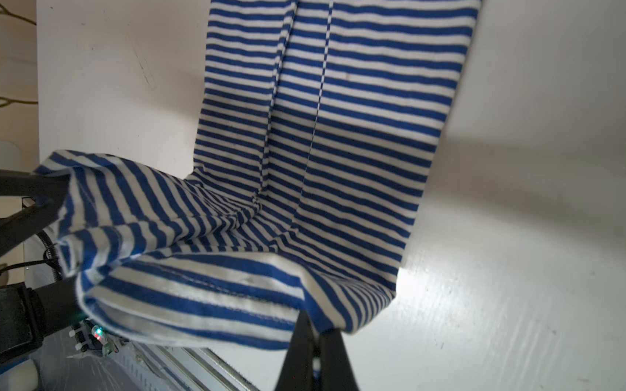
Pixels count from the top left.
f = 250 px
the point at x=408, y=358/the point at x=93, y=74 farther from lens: the point at x=93, y=74
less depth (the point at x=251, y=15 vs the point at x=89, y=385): the point at x=251, y=15
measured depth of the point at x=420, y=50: 15.4 centimetres
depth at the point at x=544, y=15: 12.6 centimetres
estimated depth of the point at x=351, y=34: 17.1 centimetres
